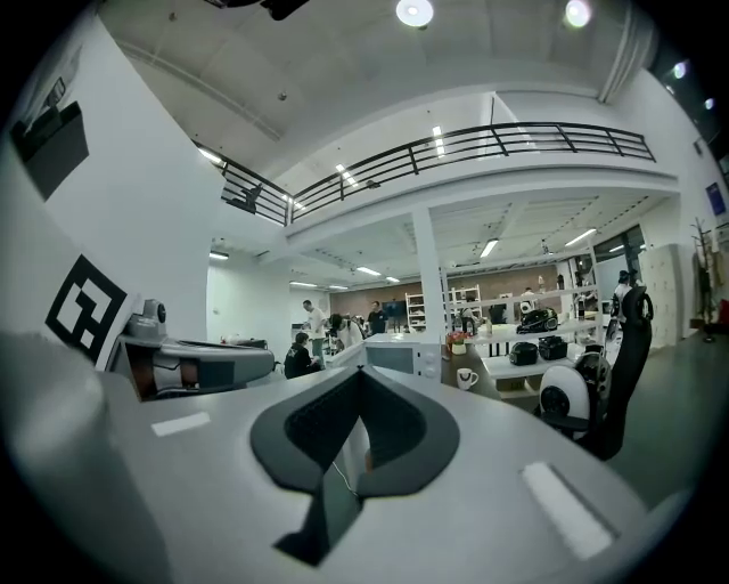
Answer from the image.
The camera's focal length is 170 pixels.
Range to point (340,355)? About 71 cm
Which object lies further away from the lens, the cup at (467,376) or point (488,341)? Point (488,341)
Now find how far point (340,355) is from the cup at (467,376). About 60 cm
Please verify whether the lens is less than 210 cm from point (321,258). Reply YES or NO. NO
